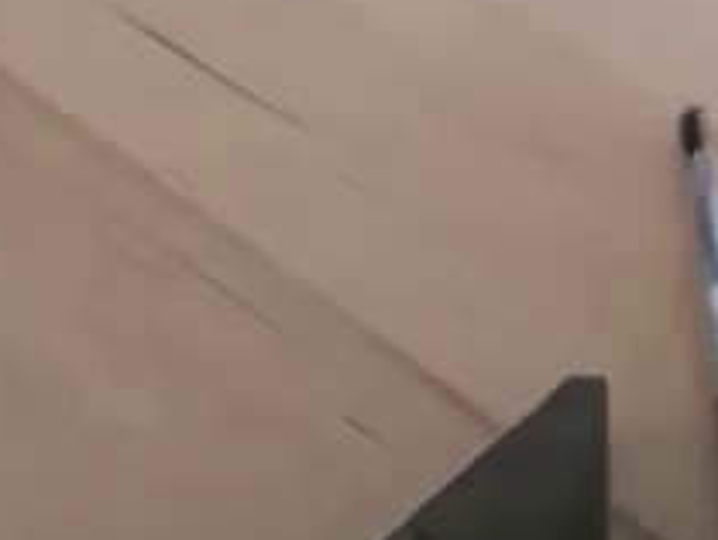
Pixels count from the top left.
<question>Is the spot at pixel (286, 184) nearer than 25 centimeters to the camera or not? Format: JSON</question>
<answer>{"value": true}</answer>
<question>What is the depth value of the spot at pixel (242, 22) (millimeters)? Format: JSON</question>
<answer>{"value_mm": 143}</answer>
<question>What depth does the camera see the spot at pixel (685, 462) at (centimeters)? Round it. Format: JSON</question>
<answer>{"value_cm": 11}</answer>
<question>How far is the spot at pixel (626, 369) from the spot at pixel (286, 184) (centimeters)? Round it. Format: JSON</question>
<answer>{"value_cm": 4}</answer>
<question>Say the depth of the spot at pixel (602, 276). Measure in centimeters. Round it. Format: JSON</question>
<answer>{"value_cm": 12}</answer>
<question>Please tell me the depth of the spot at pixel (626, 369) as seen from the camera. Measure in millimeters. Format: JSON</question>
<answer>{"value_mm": 115}</answer>
